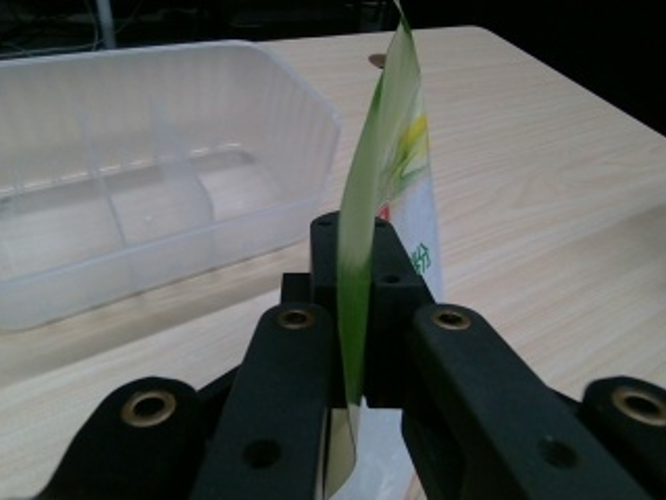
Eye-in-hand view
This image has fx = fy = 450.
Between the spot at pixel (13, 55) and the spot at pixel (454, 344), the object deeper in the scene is the spot at pixel (13, 55).
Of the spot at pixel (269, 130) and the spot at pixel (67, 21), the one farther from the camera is the spot at pixel (67, 21).
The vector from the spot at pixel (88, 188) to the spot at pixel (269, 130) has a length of 146 mm.
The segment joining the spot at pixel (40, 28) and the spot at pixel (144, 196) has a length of 1846 mm.
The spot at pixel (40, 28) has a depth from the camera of 1670 mm.
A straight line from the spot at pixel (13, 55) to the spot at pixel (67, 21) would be 315 mm long.
